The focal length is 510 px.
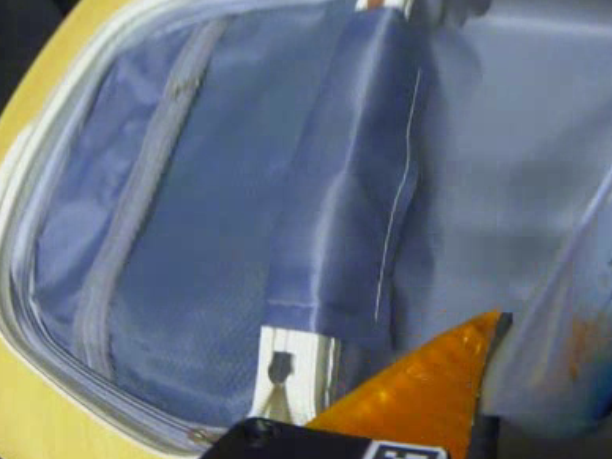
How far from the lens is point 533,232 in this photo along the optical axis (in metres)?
0.195

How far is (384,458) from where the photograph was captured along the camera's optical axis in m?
0.081

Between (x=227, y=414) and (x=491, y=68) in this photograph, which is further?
(x=491, y=68)

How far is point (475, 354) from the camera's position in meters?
0.125

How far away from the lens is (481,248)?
0.202 meters

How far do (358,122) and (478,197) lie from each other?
0.067 metres

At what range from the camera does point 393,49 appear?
0.207 m

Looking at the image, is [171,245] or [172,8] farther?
[172,8]

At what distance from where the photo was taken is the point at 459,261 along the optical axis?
0.204 meters

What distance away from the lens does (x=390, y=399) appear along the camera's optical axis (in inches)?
4.26

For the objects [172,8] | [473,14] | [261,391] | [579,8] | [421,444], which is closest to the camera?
[421,444]

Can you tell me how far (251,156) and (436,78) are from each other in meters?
0.105

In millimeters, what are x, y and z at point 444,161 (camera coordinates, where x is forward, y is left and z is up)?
(226, -64, 36)

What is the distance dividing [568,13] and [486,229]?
14.8cm

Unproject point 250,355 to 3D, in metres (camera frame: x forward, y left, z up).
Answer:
(0.197, 0.027, -0.055)

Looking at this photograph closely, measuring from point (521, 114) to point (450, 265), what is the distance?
0.092 metres

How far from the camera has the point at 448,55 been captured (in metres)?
0.247

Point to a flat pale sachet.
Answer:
(598, 272)
